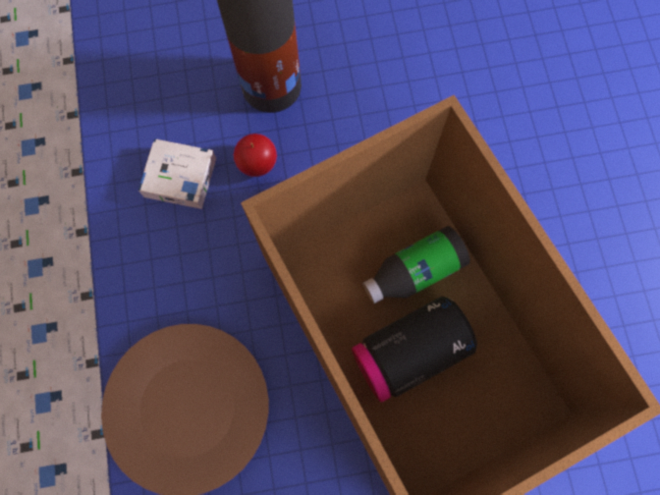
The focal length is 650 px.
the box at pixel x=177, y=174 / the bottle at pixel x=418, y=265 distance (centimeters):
35.3
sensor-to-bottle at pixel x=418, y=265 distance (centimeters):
82.6
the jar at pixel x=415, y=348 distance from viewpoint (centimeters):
77.5
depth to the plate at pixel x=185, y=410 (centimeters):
83.7
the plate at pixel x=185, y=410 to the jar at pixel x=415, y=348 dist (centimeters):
30.8
